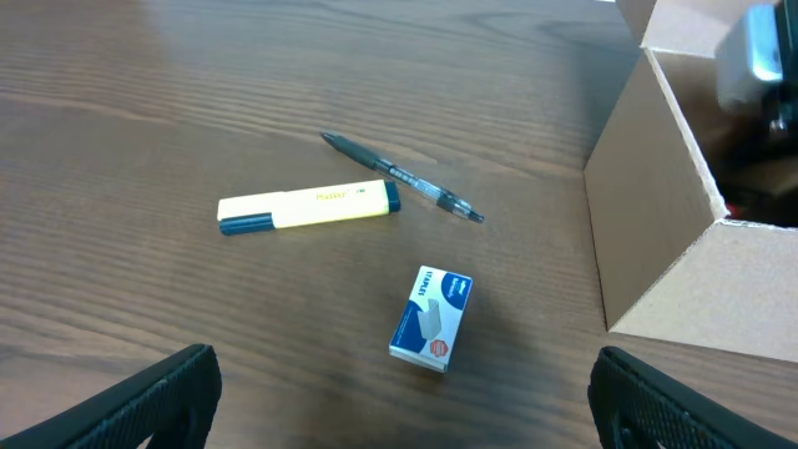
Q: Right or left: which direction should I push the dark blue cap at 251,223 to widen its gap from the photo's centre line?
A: Left.
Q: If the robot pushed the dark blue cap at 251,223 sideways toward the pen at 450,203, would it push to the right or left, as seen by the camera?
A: Right.
